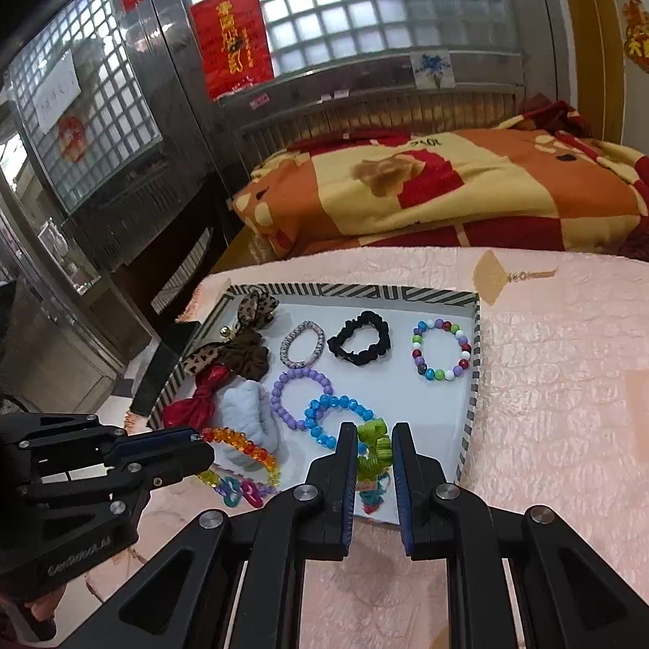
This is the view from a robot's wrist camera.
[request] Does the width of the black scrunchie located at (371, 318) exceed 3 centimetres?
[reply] yes
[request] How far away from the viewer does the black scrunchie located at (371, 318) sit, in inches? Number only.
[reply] 12.8
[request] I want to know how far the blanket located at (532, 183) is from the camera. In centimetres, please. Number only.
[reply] 28.2
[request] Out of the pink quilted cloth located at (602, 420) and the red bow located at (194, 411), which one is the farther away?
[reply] red bow
